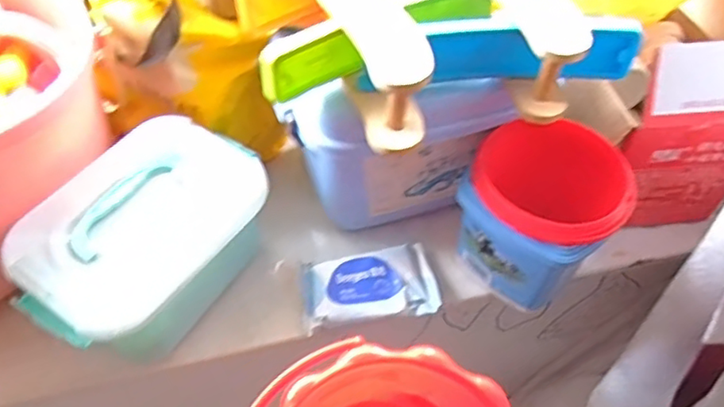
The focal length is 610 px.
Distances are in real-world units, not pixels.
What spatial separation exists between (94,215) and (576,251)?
0.397m

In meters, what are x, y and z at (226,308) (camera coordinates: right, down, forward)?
(-0.128, 0.098, 0.574)

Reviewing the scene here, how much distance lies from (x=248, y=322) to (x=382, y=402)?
0.189 meters

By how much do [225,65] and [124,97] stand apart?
0.124m

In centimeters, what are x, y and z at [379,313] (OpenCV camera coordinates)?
(1.6, 10.2, 56.4)

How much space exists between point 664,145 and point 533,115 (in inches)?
5.62

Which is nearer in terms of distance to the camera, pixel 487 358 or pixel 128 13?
pixel 128 13

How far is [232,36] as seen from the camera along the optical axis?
0.575m

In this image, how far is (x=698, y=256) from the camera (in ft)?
1.690

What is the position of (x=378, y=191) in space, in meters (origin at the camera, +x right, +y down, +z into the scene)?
(0.016, -0.012, 0.581)

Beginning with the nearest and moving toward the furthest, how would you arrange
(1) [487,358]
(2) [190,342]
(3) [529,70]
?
(3) [529,70] < (2) [190,342] < (1) [487,358]

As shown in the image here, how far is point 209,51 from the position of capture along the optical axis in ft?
1.895

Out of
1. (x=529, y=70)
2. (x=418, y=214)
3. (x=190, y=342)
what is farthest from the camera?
(x=418, y=214)

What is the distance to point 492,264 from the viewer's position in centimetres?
56.9

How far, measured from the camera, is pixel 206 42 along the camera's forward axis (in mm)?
575

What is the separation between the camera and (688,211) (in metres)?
0.639

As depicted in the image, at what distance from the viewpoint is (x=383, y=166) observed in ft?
1.822

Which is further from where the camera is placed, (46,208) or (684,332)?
(684,332)

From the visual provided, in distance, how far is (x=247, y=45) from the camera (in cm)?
57.8

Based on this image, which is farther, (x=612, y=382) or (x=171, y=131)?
(x=612, y=382)

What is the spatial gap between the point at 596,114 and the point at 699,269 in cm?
16.7

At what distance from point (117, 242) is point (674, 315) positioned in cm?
49.5

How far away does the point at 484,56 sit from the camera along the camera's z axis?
19.81 inches
